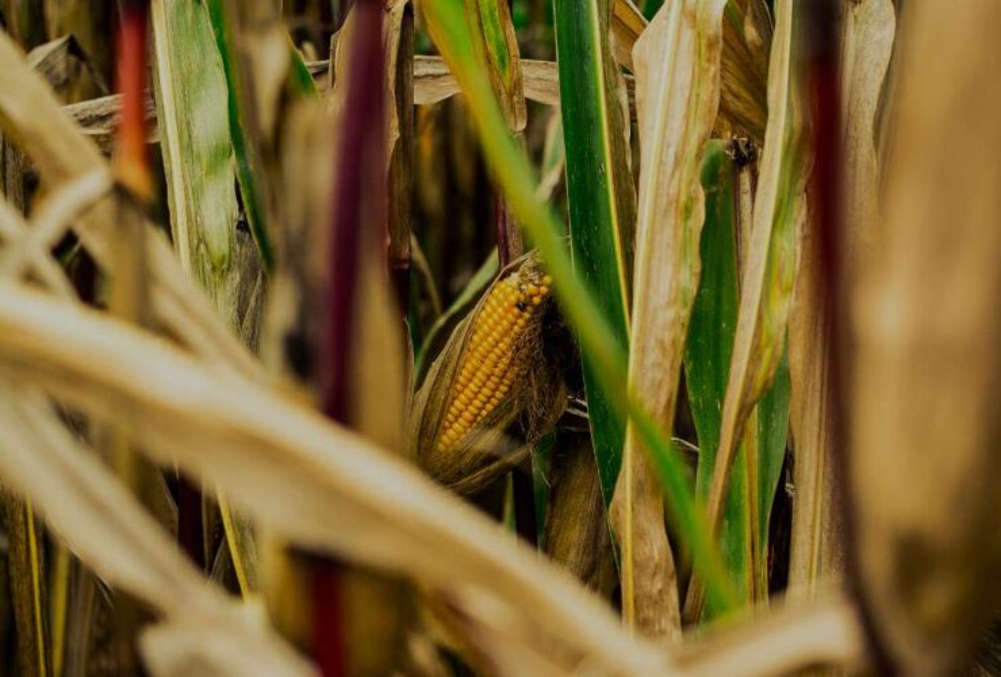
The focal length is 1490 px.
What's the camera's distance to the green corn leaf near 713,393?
110.4 centimetres
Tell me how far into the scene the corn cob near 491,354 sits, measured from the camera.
120.5 centimetres
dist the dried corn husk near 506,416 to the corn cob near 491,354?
7.3 centimetres
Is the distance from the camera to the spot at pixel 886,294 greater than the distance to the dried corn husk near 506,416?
no
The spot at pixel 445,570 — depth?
67.1 centimetres
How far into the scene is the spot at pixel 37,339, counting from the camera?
66.5 centimetres
